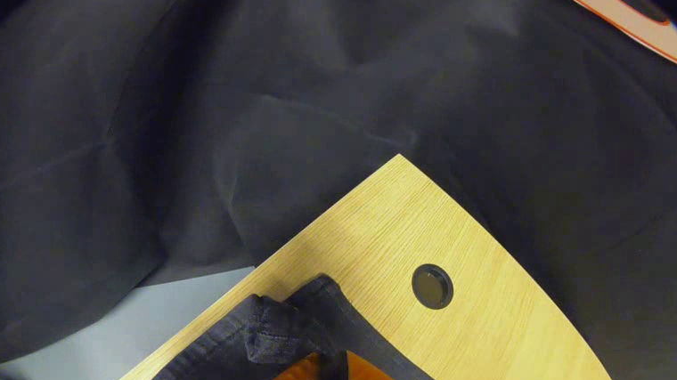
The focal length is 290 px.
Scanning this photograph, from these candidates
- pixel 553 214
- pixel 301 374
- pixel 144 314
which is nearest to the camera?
pixel 301 374

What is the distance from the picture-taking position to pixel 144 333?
26.09 inches

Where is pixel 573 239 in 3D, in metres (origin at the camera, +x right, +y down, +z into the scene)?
(0.331, 0.062, 0.295)

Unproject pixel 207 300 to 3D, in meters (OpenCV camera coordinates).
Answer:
(-0.429, 0.393, 0.791)

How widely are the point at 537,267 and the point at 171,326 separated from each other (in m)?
0.999

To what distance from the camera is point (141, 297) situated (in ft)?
2.386

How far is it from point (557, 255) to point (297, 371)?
1.343 ft

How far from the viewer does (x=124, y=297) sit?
2.308 ft

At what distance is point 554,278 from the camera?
1.091 ft

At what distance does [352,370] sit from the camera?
105mm

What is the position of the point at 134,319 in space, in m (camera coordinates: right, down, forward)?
(-0.691, 0.458, 0.675)

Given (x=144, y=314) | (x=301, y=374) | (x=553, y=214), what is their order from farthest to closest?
(x=144, y=314)
(x=553, y=214)
(x=301, y=374)

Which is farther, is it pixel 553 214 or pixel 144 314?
pixel 144 314

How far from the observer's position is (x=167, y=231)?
0.659 meters

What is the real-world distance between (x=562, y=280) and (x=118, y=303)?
1.196 metres

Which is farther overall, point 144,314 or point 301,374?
point 144,314

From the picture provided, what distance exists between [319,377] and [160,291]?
926mm

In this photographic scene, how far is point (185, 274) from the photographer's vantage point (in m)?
0.787

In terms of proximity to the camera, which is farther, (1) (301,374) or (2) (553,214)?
(2) (553,214)

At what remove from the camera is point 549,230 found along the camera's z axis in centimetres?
32.7

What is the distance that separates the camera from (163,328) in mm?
693

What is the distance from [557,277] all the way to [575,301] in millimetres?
62

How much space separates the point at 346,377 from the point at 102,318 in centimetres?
105.1
